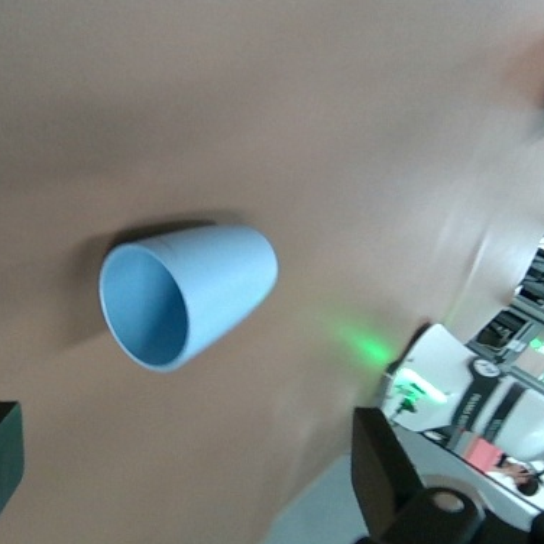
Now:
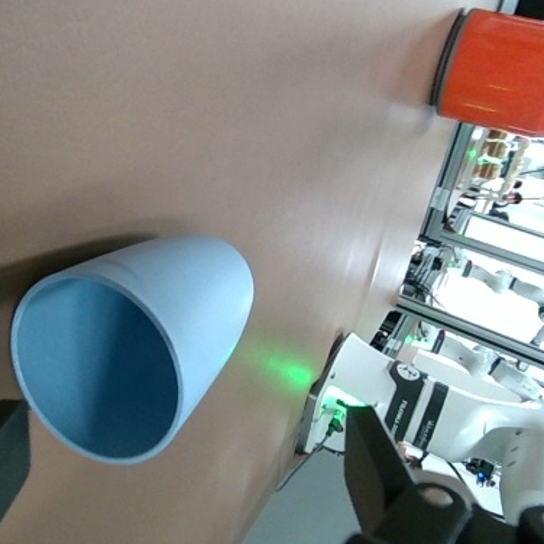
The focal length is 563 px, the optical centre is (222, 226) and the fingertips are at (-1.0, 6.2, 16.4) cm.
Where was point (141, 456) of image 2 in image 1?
[168, 370]
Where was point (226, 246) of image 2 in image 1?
[262, 239]
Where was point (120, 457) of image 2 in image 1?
[157, 369]
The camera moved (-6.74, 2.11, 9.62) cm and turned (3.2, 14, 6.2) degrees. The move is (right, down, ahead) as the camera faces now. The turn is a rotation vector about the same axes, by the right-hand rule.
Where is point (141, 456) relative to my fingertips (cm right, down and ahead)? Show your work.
In image 1: (168, 370)
Lens distortion: small
Corrected for the turn = (168, 370) rotated by (-3.2, -14, -6.2) degrees = (40, 426)
Disparity in x = 40 - 141 = -101 px
Pixels from centre = 40 - 222 = -182 px
Depth = (focal length * move right - pixels from centre * move ahead) / disparity = (563 * (-6.74) - (-182) * 9.62) / (-101) = (-3794.62 - (-1750.84)) / (-101) = -2043.78 / (-101) = 20.2 cm
Right of the camera = (x - centre x) * depth / focal length = (141 - 222) * 20.2 / 563 = -2.9 cm
Down from the camera = (y - centre y) * depth / focal length = (456 - 226) * 20.2 / 563 = 8.3 cm
Offset = (right, down, depth) - fingertips = (-2.9, 8.3, 20.2) - (-1.0, 6.2, 16.4) = (-1.9, 2.1, 3.8) cm
Is that point where the fingertips would close? no
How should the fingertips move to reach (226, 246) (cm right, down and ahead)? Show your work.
In image 1: (262, 239)
Lens distortion: small
Corrected for the turn = (262, 239) rotated by (-3.2, -14, -6.2) degrees = (126, 274)
Disparity in x = 126 - 226 = -100 px
Pixels from centre = 126 - 222 = -96 px
Depth = (focal length * move right - pixels from centre * move ahead) / disparity = (563 * (-6.74) - (-96) * 9.62) / (-100) = (-3794.62 - (-923.52)) / (-100) = -2871.1 / (-100) = 28.7 cm
Right of the camera = (x - centre x) * depth / focal length = (226 - 222) * 28.7 / 563 = 0.2 cm
Down from the camera = (y - centre y) * depth / focal length = (246 - 226) * 28.7 / 563 = 1.0 cm
Offset = (right, down, depth) - fingertips = (0.2, 1.0, 28.7) - (-1.0, 6.2, 16.4) = (1.2, -5.2, 12.3) cm
Is that point where the fingertips would close? no
